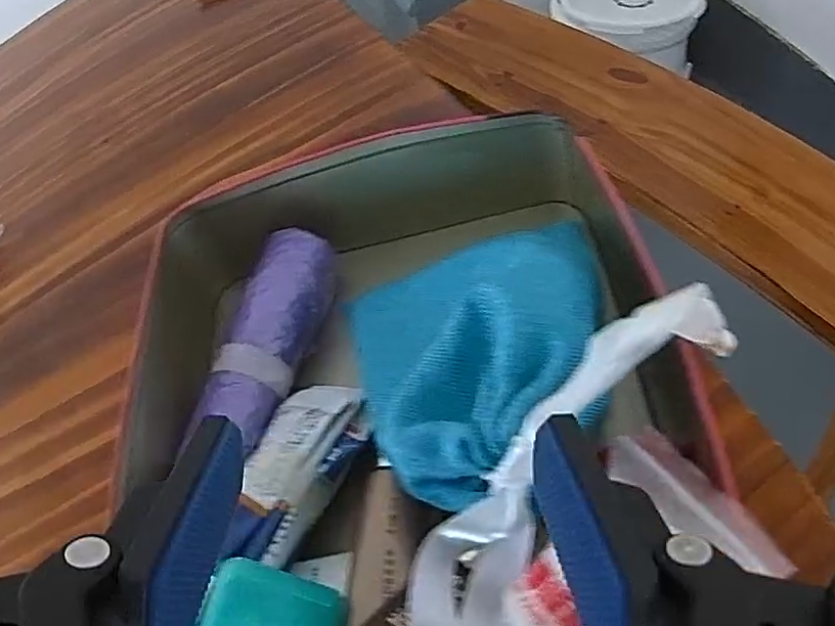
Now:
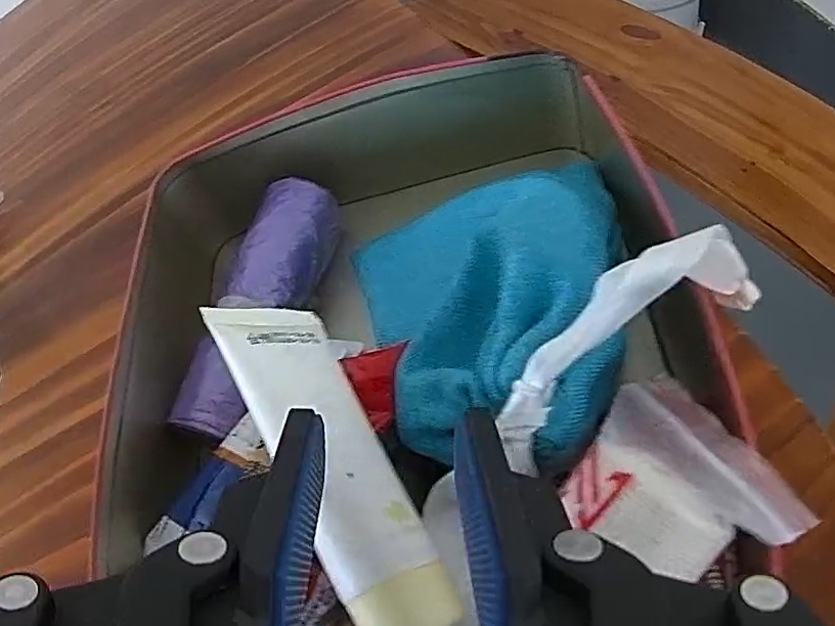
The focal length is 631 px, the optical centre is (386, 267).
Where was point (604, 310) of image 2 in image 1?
[597, 370]
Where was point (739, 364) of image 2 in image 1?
[719, 412]
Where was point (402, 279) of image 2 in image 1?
[401, 330]
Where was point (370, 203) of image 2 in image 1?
[366, 252]
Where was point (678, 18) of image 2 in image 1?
[666, 61]
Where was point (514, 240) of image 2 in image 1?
[507, 301]
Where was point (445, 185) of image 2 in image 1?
[441, 237]
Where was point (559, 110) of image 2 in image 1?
[551, 168]
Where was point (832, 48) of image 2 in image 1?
[817, 89]
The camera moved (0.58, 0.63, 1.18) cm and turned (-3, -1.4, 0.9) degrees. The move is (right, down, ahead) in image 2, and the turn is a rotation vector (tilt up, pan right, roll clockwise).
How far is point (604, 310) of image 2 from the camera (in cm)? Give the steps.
Same point in image 1: (597, 370)
Lens distortion: too large to triangulate
Estimated depth: about 13.6 cm
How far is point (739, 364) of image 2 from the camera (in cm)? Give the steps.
Same point in image 1: (719, 412)
Lens distortion: too large to triangulate
Estimated depth: about 18.6 cm
